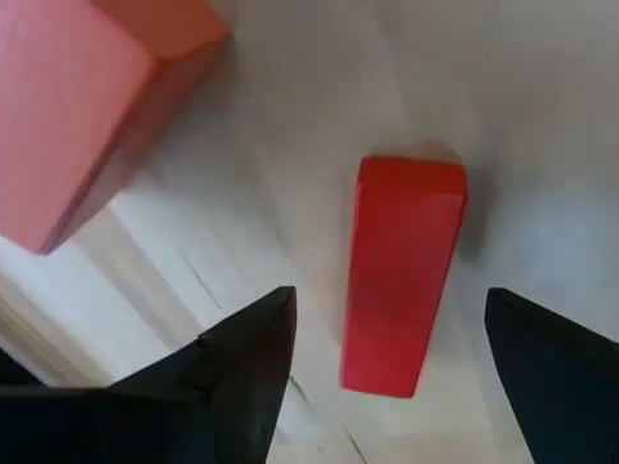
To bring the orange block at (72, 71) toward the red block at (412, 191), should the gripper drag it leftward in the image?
no

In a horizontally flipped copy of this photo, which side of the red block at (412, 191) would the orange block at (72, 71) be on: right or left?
right

